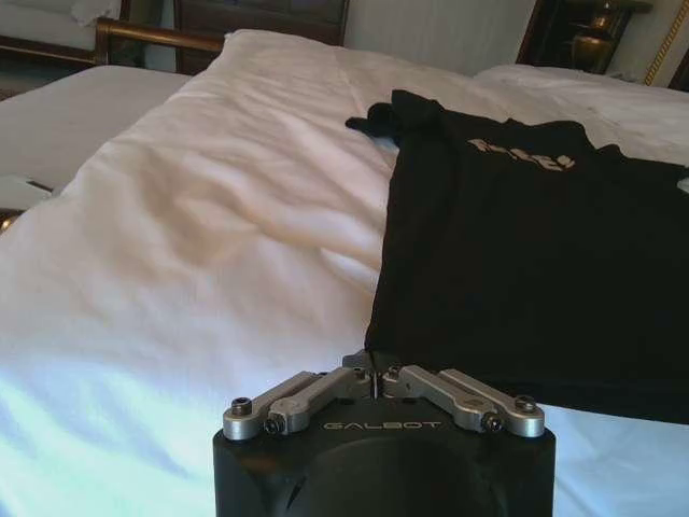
the point at 143,58 z-depth - 123.9 in
the point at 548,119 z-depth - 37.9 in
the point at 439,195 z-depth - 16.6 in
